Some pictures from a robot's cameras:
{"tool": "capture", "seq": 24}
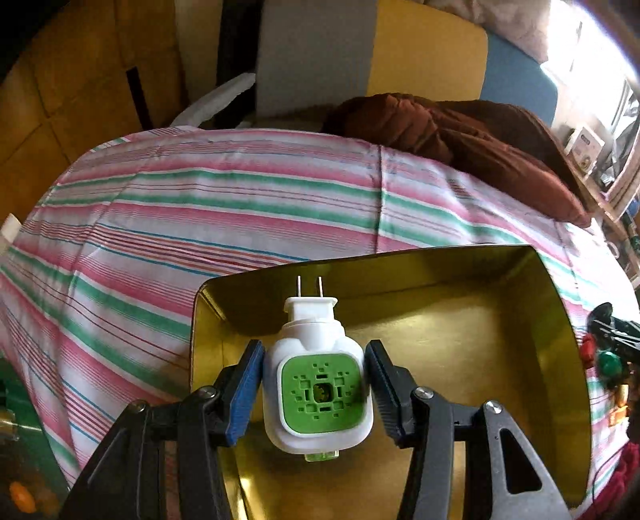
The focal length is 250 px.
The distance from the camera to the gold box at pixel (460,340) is 6.6 in.
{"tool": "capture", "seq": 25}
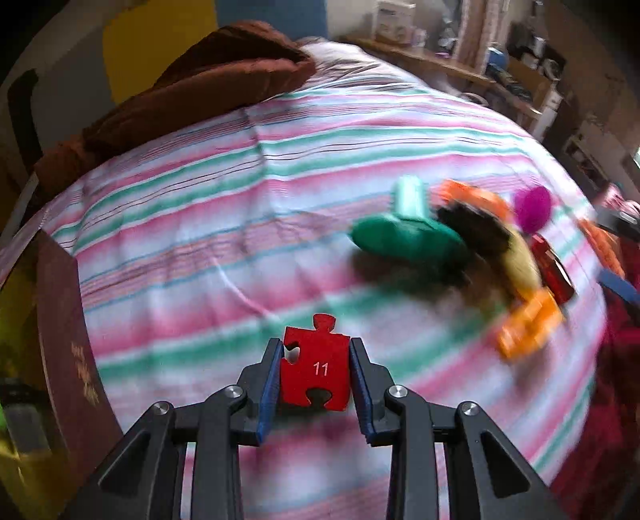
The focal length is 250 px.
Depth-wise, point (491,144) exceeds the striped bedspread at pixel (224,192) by 3.4 in.
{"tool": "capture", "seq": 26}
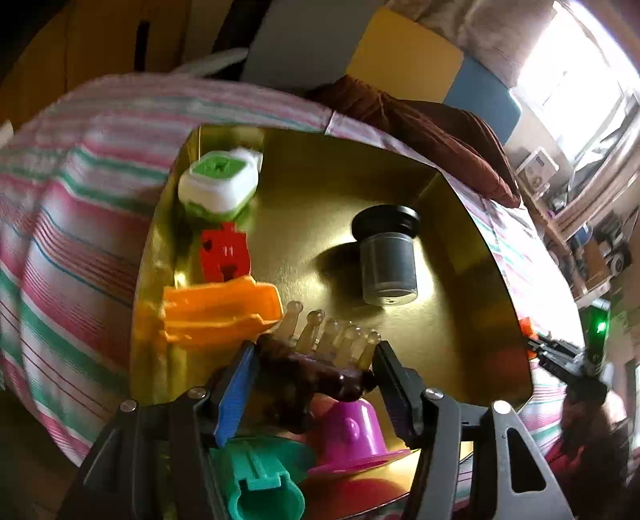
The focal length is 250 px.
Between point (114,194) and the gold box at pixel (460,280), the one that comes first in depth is point (114,194).
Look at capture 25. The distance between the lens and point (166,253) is 6.5 in.
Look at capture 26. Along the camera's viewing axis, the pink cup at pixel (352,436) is 4.1 in out.
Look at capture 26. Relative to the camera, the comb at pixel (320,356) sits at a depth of 4.2 in.
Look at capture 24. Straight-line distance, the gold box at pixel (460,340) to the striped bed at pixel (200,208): 10.9 in.
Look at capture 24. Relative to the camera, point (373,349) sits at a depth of 4.1 in.
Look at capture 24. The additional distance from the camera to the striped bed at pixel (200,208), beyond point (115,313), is 2.4 in.
